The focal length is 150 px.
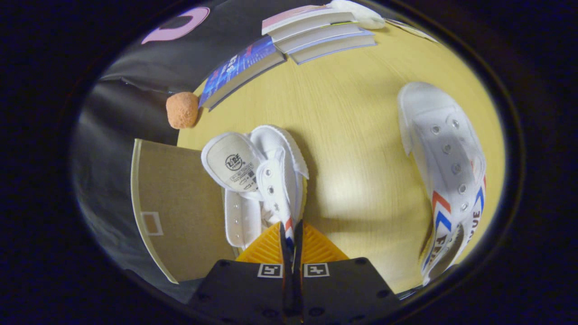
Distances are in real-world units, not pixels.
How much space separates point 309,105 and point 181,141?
0.56 meters

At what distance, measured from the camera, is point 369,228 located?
0.478 ft

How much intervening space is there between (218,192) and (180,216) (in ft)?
0.31

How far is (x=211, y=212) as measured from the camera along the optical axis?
22.6 cm

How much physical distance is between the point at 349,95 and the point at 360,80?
0.04 m

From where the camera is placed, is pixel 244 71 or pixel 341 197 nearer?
pixel 341 197

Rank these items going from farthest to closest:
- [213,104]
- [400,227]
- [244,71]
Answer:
[213,104], [244,71], [400,227]

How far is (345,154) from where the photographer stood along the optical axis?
16.7cm

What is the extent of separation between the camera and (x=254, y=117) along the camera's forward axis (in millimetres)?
247

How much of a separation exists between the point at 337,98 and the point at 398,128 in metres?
0.09

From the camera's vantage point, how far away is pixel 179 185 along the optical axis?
7.27 inches

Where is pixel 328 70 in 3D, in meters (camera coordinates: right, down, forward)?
(0.054, -0.177, 0.180)

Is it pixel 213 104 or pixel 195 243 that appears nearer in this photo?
pixel 195 243

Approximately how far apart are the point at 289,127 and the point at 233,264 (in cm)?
19.9

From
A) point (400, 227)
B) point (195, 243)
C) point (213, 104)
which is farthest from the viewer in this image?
point (213, 104)

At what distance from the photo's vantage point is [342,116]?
6.68 inches

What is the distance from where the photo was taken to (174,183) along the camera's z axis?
178mm

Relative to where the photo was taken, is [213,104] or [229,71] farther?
[213,104]

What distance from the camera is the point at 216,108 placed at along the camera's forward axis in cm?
33.0

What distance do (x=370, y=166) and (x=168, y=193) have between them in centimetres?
28.1

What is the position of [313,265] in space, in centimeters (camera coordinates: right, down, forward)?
(1.1, 6.3, 6.6)

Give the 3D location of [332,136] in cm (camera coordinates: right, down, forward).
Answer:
(4.8, -4.6, 17.6)

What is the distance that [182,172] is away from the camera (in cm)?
19.5
